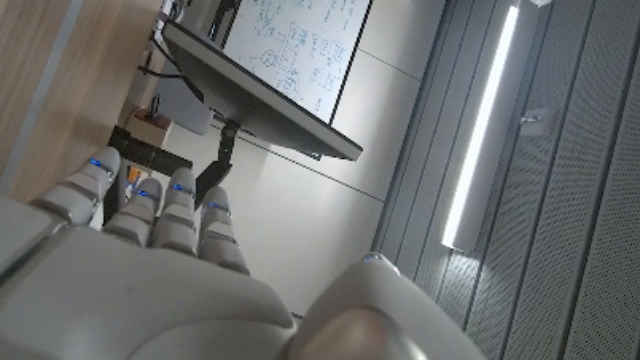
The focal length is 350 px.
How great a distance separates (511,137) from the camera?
1.914 m

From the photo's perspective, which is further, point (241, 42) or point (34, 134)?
point (241, 42)

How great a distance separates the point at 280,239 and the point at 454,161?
3.618ft

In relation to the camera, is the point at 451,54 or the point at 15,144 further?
the point at 451,54

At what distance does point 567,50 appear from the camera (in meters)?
1.809

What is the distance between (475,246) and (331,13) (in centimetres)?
141.8

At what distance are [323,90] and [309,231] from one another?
33.80 inches

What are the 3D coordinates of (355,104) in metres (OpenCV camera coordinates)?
(0.221, -0.482, 2.500)

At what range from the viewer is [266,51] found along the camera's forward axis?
2.024m

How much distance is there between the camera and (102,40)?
0.929 feet

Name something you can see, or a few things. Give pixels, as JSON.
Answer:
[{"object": "hand backs", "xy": [0, 298]}]

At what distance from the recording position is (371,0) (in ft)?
7.481

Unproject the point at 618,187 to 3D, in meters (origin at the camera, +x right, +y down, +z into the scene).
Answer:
(1.002, 0.017, 1.474)

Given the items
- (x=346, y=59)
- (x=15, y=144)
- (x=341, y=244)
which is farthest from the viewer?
(x=341, y=244)

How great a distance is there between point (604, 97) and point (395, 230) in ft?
3.817

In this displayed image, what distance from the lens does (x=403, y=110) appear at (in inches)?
103.64

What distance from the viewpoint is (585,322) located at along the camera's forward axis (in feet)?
4.667

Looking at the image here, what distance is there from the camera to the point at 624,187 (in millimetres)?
1455
